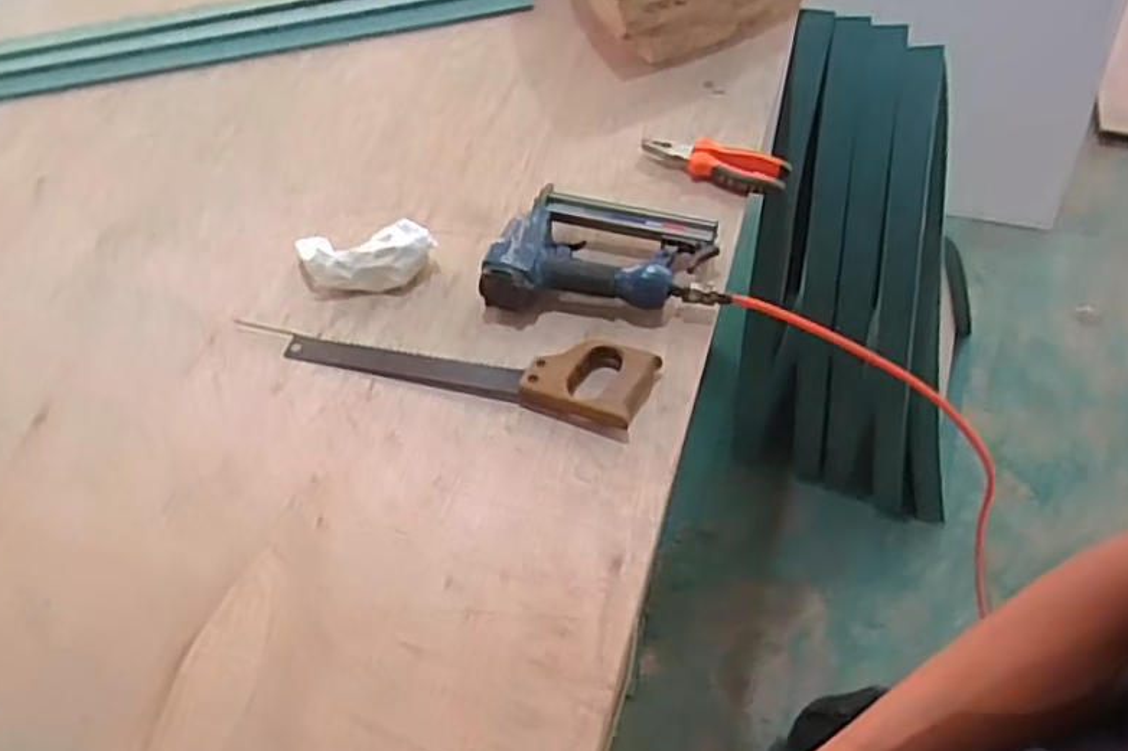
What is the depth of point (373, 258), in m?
0.91
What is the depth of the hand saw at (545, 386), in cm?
85.8
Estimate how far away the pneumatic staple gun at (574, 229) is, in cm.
90.9
